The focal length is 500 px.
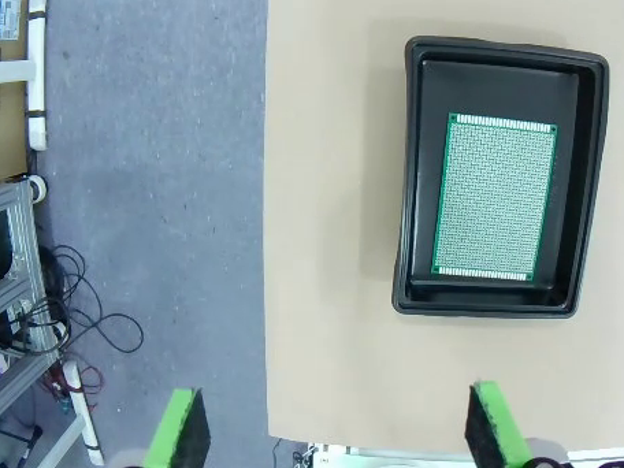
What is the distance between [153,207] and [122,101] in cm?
31.1

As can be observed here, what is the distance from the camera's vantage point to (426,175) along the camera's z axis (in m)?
0.342

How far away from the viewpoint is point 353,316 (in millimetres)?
387

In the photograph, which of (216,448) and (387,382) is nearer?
(387,382)

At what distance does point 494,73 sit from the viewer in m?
0.311

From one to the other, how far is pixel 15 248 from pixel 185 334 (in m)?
0.590

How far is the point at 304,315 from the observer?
0.393 m

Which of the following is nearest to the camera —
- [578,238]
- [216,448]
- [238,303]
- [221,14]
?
[578,238]

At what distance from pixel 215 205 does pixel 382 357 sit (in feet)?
3.256

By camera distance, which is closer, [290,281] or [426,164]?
[426,164]

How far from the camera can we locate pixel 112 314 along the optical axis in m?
1.494

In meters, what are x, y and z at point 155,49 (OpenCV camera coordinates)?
(-0.420, -0.488, 1.205)

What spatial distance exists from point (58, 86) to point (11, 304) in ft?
2.119

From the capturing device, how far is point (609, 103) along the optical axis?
0.304 meters

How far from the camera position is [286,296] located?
0.390m

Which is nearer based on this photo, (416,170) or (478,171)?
(416,170)

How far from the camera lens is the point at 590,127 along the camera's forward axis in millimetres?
291

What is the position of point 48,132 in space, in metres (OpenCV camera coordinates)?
(-0.801, -0.310, 1.329)

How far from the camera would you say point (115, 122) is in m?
1.287

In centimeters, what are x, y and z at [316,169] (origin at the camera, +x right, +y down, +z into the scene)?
(0.3, -4.7, 35.5)

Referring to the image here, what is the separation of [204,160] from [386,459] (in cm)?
93.2

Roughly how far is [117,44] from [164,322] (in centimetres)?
83.4

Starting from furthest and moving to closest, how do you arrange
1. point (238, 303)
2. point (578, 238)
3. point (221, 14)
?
point (238, 303)
point (221, 14)
point (578, 238)
